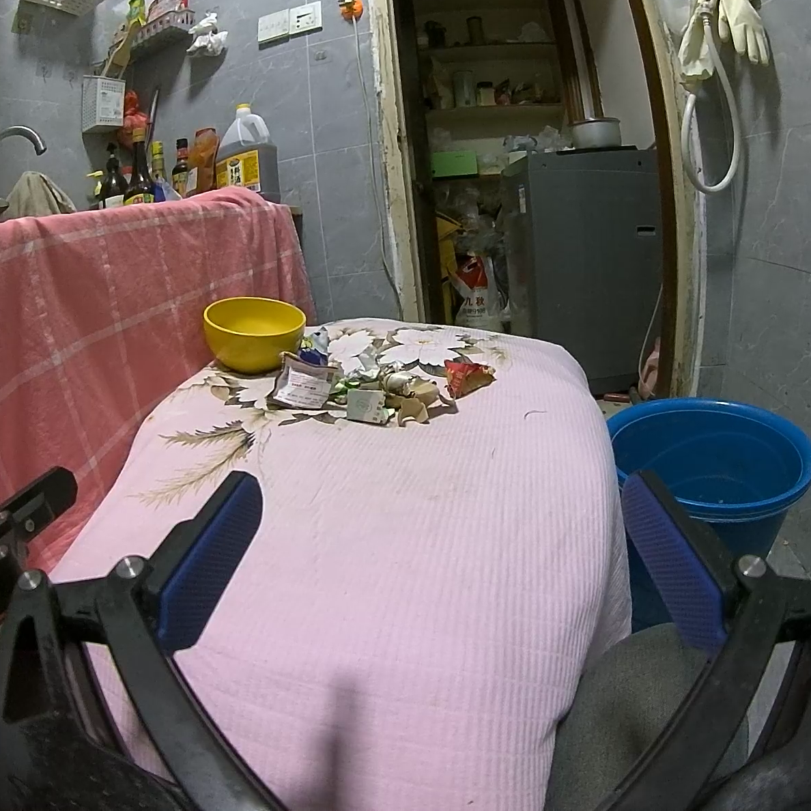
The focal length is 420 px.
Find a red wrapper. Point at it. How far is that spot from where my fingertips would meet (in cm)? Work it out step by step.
Where the fingertips would meet: at (439, 474), depth ≈ 12.9 cm
Red wrapper: at (468, 376), depth ≈ 42.9 cm
Forward = object depth - fingertip depth = 42.9 - 12.9 = 30.0 cm
Right of the fingertips ≈ 3.2 cm
Down from the fingertips ≈ -1.8 cm
Straight-line distance = √(forward² + right² + down²) = √(30.0² + 3.2² + (-1.8)²) = 30.2 cm
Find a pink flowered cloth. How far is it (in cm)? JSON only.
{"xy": [390, 538], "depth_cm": 23.2}
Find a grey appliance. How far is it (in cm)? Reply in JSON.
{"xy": [584, 265], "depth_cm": 127.2}
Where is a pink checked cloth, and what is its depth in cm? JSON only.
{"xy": [89, 306], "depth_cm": 31.6}
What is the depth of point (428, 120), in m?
1.966
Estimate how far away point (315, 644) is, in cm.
16.0
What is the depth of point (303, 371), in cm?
40.9
